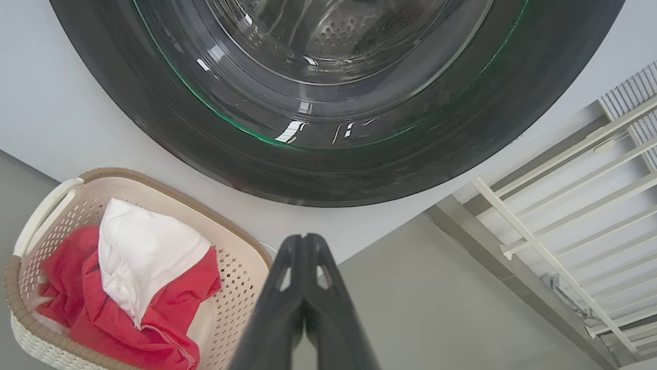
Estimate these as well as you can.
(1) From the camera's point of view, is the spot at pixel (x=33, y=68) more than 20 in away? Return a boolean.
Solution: False
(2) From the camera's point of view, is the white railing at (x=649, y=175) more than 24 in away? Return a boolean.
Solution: True
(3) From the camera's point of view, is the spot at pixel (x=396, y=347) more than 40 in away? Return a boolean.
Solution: False
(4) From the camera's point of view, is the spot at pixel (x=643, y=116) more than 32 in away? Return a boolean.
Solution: True
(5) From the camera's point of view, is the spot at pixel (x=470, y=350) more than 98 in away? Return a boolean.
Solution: False
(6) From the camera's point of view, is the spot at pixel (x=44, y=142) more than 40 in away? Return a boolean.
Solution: False
